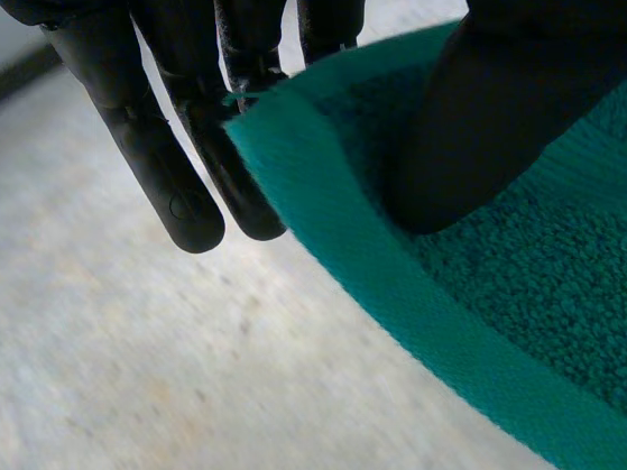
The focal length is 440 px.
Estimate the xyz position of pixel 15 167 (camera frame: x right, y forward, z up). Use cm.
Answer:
(-66.6, 97.9, 15.0)

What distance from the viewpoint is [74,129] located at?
3.318ft

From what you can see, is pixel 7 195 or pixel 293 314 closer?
pixel 293 314

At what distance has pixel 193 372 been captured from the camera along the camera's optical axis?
0.587 meters

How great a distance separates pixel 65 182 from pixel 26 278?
0.231 metres

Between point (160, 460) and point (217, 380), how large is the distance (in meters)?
0.112

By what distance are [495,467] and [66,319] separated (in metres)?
0.639

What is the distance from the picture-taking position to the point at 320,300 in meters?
0.609

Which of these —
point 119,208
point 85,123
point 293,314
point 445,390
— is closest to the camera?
point 445,390

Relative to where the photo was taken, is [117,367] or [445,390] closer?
[445,390]

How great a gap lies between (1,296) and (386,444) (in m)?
0.689

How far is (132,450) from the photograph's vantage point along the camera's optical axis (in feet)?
1.784

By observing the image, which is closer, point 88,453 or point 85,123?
point 88,453

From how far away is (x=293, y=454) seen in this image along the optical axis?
1.634ft

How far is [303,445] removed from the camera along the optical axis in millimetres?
501

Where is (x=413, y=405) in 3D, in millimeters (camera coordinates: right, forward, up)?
(115, 500, -196)

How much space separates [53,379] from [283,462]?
0.373 metres

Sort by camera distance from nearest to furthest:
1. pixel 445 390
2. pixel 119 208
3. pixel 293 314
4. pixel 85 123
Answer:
pixel 445 390 < pixel 293 314 < pixel 119 208 < pixel 85 123

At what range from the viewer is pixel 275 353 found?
22.67 inches

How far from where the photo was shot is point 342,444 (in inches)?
19.38

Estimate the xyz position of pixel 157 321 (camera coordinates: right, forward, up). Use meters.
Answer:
(-0.231, 0.649, -0.128)

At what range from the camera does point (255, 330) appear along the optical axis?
1.983 ft

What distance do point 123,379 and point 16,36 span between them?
1.022 metres
